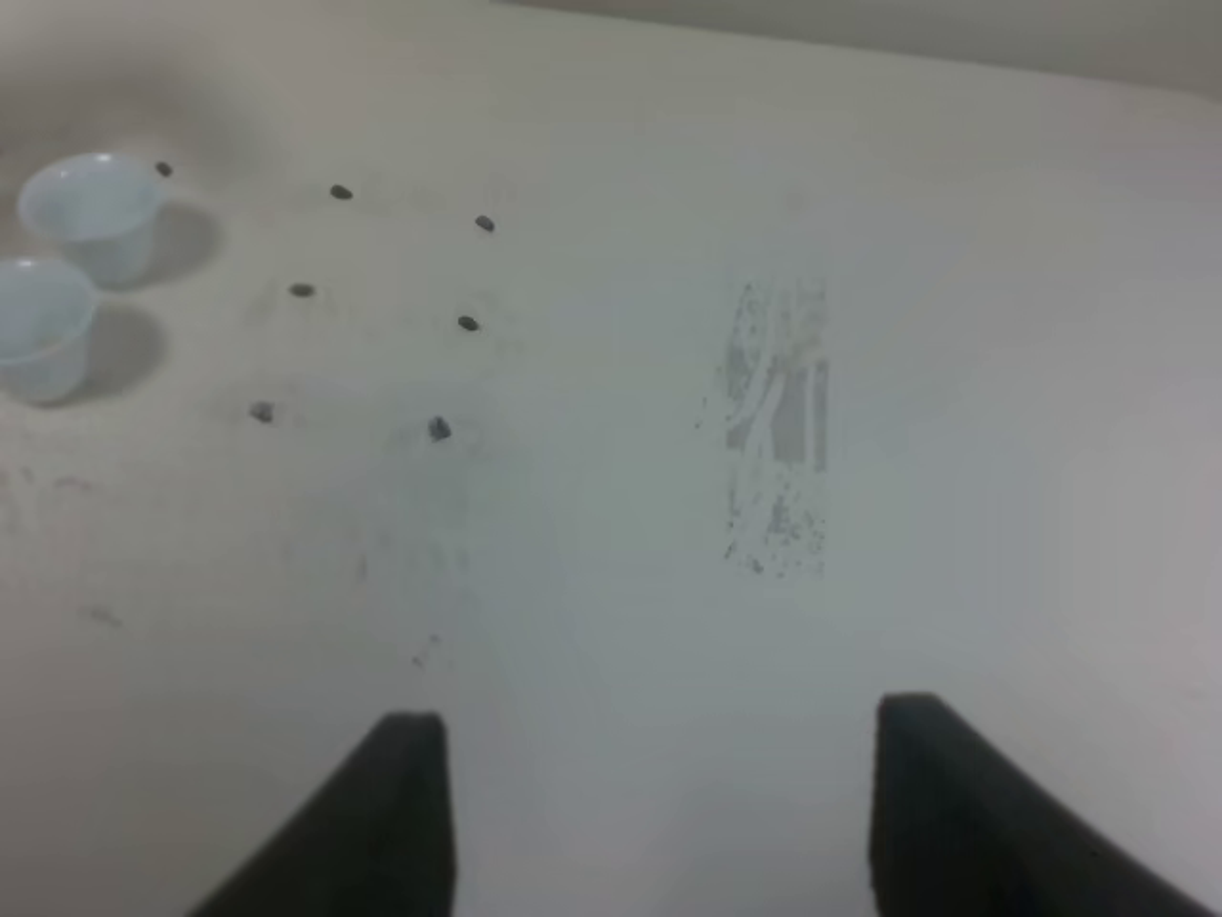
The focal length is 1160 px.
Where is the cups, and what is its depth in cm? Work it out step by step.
Pixel: (42, 323)
Edge pixels: (48, 258), (48, 402)
Size in the image = 402 - 258 = 144 px
Physical size ≈ 5.8 cm
Distance from the camera = focal length * physical size / size in the image = 1160 * 5.8 / 144 = 46.7 cm
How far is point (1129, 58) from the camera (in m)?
0.70
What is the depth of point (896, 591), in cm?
44.6
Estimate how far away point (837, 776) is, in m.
0.40
